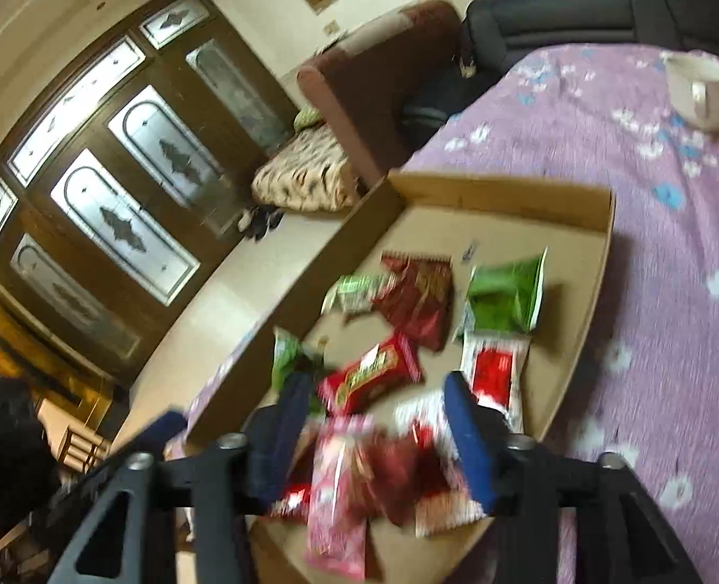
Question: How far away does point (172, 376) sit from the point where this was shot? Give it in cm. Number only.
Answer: 218.0

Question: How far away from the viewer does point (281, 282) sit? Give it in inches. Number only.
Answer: 80.4

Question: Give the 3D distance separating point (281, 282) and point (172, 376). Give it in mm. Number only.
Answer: 1201

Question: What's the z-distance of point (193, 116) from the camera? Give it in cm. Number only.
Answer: 232.6

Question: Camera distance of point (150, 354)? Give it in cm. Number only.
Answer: 265.1

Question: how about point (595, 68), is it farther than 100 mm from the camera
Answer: yes

